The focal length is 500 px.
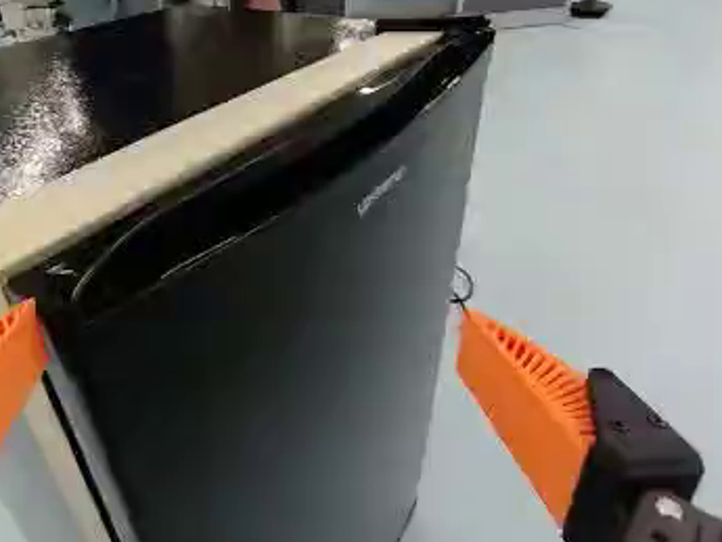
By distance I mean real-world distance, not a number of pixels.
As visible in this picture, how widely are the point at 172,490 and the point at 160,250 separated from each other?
13.4cm

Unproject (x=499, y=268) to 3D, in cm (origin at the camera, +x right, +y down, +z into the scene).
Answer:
(37.0, -1.2, 149.4)

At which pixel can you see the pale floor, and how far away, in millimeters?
(706, 208), 1811 millimeters

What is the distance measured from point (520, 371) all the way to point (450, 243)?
42.3 centimetres

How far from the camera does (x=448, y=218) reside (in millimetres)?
532

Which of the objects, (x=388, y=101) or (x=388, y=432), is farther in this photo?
(x=388, y=432)

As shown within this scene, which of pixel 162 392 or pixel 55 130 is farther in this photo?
pixel 55 130

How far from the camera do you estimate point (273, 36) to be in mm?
455

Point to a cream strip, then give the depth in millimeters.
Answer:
[183, 151], 247 millimeters

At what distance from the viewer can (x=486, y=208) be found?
1758mm

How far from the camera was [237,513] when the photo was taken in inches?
13.10

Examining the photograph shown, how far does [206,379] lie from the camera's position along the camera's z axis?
24.6 centimetres

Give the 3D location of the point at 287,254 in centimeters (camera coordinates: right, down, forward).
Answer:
(-4.0, -0.9, 27.0)

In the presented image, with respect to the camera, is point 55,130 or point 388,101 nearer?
point 55,130

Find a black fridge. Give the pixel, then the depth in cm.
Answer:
(266, 396), 31.1 cm

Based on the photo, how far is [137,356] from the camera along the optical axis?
0.198 m

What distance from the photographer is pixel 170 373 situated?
220mm

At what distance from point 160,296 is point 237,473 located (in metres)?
0.162

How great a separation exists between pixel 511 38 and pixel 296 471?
380.7cm

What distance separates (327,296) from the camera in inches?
13.12
